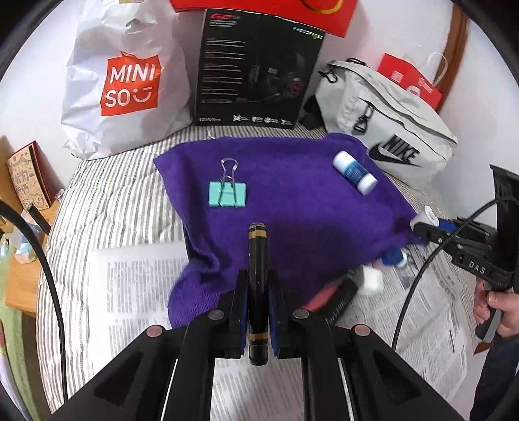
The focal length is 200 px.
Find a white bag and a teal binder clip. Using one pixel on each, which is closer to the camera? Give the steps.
White bag: pixel (126, 88), depth ≈ 17.0 cm
Teal binder clip: pixel (224, 193), depth ≈ 22.3 cm
Depths: 17.0 < 22.3
Closer: white bag
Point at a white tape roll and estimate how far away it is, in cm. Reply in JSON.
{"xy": [426, 217], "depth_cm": 16.9}
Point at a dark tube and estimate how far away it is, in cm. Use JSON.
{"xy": [258, 290], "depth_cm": 10.1}
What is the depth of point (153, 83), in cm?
18.2
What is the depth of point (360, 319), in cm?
17.7
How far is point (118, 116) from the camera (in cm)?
19.8
